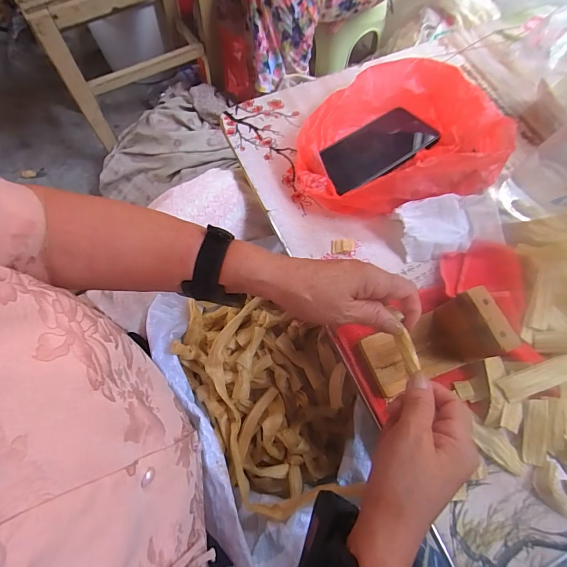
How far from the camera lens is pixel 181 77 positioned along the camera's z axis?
3.700 feet

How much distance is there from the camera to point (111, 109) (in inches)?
44.71

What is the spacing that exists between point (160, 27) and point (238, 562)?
4.096 ft

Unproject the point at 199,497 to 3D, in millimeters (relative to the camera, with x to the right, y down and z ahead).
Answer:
(-70, 180, 300)

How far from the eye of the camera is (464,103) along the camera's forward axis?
44.8 cm

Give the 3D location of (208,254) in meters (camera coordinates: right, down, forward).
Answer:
(-0.062, -0.024, 0.294)

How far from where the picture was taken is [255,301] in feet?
1.496

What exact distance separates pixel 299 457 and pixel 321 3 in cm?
92.7

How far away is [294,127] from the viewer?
48.7cm

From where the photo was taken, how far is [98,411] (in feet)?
0.664

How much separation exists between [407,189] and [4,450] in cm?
39.0

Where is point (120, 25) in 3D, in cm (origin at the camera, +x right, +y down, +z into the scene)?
(-46.0, -72.8, 100.7)

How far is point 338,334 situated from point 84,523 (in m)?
0.261

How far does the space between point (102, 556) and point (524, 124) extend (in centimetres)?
64.9

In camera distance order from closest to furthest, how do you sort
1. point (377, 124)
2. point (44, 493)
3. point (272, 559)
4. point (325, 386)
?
point (44, 493) → point (272, 559) → point (325, 386) → point (377, 124)

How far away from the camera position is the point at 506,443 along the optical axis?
340 mm

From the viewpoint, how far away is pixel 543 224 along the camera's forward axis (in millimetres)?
408

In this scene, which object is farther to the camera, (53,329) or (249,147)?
(249,147)

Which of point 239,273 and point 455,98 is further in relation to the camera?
point 455,98

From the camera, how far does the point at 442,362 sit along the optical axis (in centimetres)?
35.2

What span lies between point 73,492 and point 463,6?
134.0cm

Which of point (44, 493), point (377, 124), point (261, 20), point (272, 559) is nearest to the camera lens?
point (44, 493)

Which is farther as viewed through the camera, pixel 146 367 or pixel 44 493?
pixel 146 367
